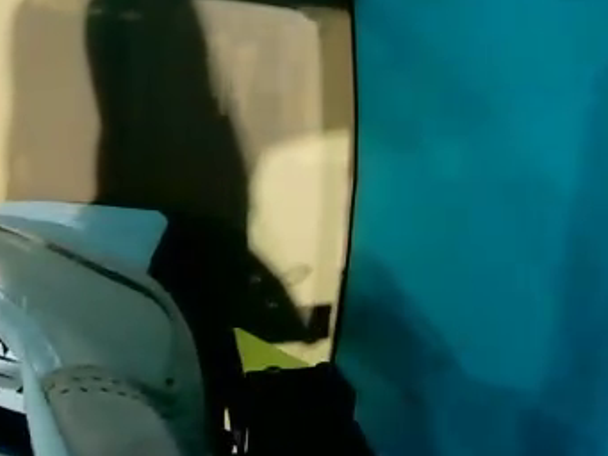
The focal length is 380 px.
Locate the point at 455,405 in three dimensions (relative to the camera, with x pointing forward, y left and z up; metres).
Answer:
(0.092, -0.045, -0.049)

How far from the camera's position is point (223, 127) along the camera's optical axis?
0.142 metres

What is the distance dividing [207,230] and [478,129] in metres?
0.104

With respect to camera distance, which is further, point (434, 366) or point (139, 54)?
point (139, 54)

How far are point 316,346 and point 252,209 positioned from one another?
68 millimetres

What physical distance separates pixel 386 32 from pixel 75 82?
0.126 metres

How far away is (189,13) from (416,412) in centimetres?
17.1

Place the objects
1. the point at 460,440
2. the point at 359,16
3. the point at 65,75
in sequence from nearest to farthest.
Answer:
the point at 460,440 → the point at 65,75 → the point at 359,16

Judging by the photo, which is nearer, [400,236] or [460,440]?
[460,440]

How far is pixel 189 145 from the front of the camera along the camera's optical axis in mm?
138

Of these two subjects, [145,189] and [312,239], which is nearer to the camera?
[145,189]

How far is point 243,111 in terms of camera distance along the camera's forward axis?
0.144 meters

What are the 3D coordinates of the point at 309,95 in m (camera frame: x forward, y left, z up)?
(0.152, -0.004, 0.055)

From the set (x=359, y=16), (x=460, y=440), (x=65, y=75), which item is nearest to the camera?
(x=460, y=440)

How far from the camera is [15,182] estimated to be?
0.117 metres

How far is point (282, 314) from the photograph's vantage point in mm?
157

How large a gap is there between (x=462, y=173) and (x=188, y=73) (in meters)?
0.108

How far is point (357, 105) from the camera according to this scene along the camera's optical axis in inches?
6.25

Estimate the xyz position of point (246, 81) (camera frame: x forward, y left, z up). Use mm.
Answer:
(143, 21, 59)

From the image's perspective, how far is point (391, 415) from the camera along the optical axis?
0.393ft

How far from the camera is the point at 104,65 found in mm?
124

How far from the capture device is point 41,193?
0.398ft

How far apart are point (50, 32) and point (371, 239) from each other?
0.517ft
